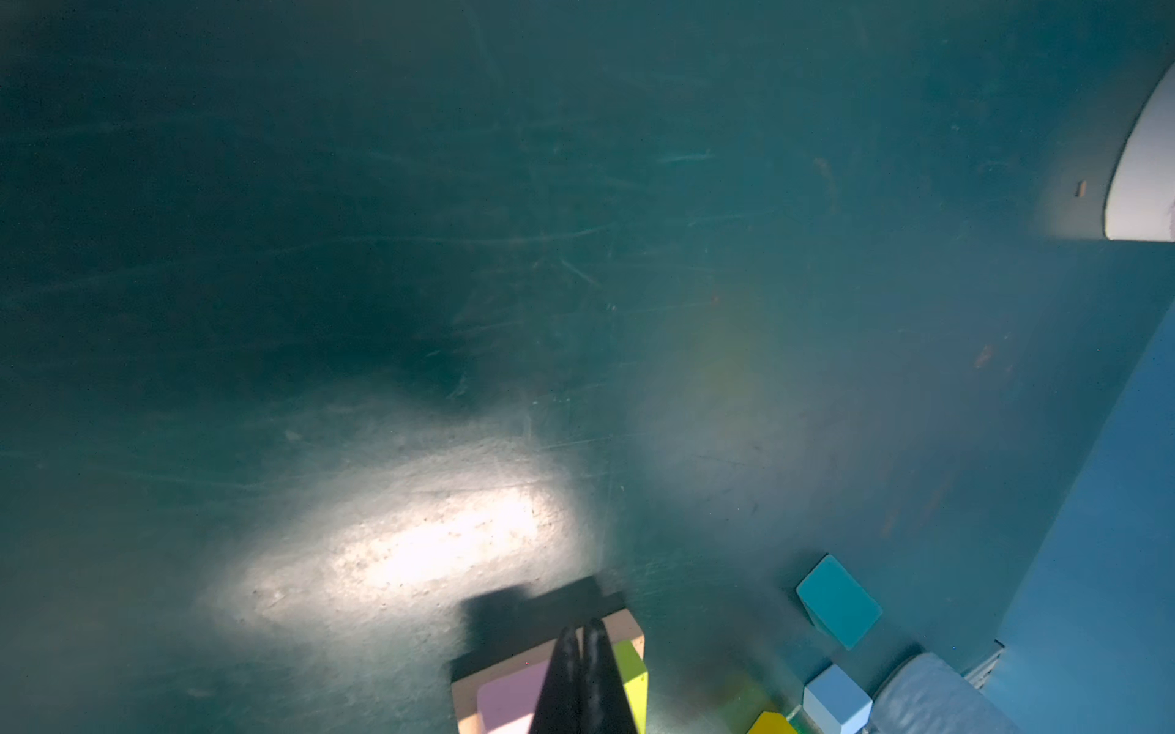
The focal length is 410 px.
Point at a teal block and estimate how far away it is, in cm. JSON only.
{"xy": [842, 607], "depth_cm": 23.6}
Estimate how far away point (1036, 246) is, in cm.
21.8
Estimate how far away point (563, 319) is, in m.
0.120
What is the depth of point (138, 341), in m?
0.083
